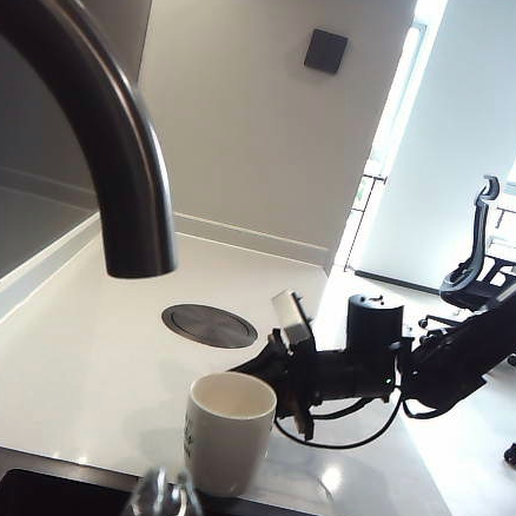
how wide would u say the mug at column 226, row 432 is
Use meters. Approximately 0.081 meters.
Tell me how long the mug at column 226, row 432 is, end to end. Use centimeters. It measures roughly 12.0 centimeters.
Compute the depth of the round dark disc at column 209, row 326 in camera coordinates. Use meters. Looks like 0.903 meters.
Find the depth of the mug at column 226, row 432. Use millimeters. 491 millimeters, roughly.
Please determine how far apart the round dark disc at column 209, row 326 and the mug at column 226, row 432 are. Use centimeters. 41.7 centimeters or so.
